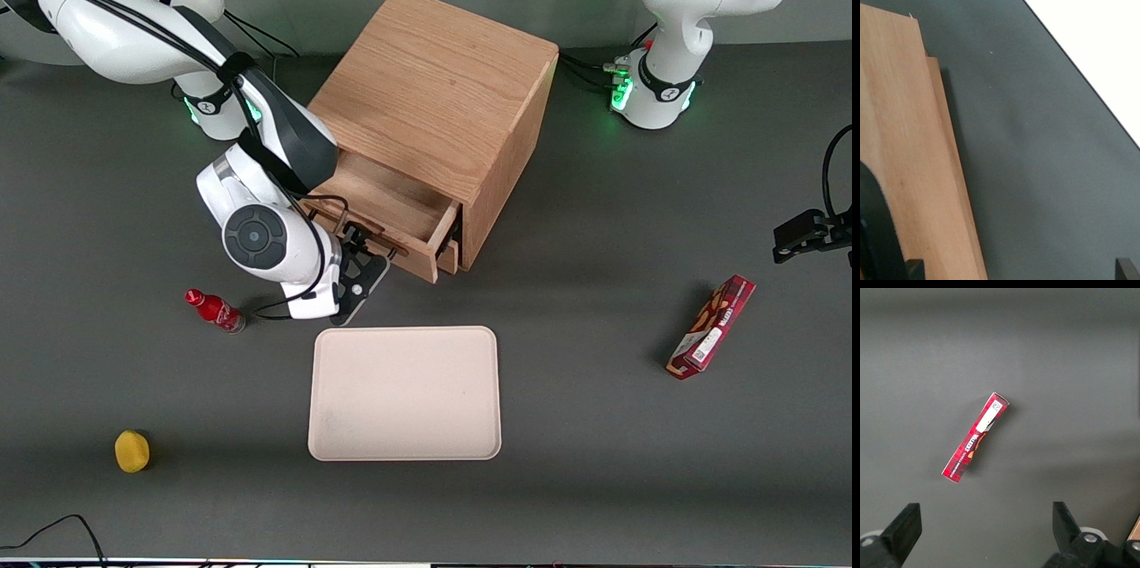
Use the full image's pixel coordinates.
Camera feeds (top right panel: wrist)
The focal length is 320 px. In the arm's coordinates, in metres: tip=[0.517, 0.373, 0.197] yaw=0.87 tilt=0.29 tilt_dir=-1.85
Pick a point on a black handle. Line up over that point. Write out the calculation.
Black handle: pixel (861, 229)
Spot straight below the gripper: (1081, 155)
Gap right in the image ≈ -0.026 m
Gap up in the image ≈ 0.045 m (as if seen from straight overhead; perspective puts the point's pixel below the landing spot)
Image right, in the arm's axes = (cos(yaw), sin(yaw)) = (cos(0.87), sin(0.87)) = (0.645, 0.764)
Image up, in the arm's axes = (-sin(yaw), cos(yaw)) = (-0.764, 0.645)
Move = gap right · image right + gap up · image up = -0.026 · (0.645, 0.764) + 0.045 · (-0.764, 0.645) = (-0.051, 0.009) m
Target = tip + move = (0.517, 0.373) + (-0.051, 0.009) = (0.466, 0.382) m
Length of the move = √((-0.051)² + 0.009²) = 0.052 m
Lined up to begin with (within 0.02 m)? 0.052 ≥ 0.02, so no
